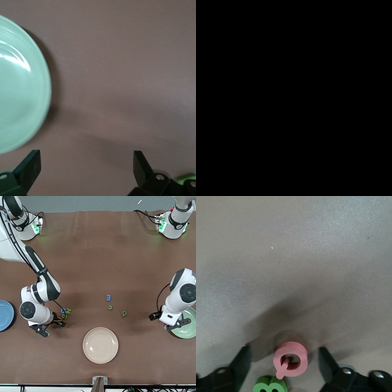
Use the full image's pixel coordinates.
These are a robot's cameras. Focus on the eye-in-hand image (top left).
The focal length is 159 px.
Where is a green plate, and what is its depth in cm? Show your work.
Location: (14, 101)
Endpoints: (8, 19), (8, 151)
Size in pixels = 151 - 19 = 132 px
Physical size ≈ 18.3 cm
Depth = focal length * physical size / size in pixels = 159 * 18.3 / 132 = 22.0 cm
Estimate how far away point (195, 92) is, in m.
0.241
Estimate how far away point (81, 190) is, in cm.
26.2
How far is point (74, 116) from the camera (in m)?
0.246
